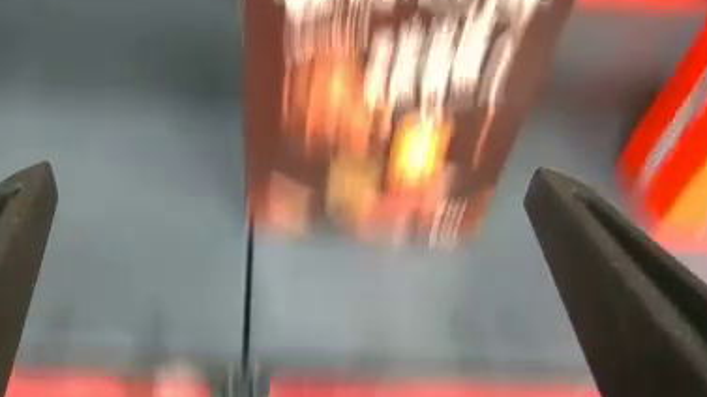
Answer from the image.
1. Depth of the surface at <520, 231> from the viewer, in cm? Round it. Just the number.
26
2. how far away is the surface at <40, 186> from the camera in this shot
[cm] Round it. Just the number.
10
3. Am I right that the surface at <205, 251> is closer to the camera than the surface at <194, 14>, or not?
yes
4. Is the surface at <391, 190> set back farther from the camera than the surface at <188, 51>?
no
5. Check: the surface at <516, 100> nearer than 50 centimeters to camera?
yes
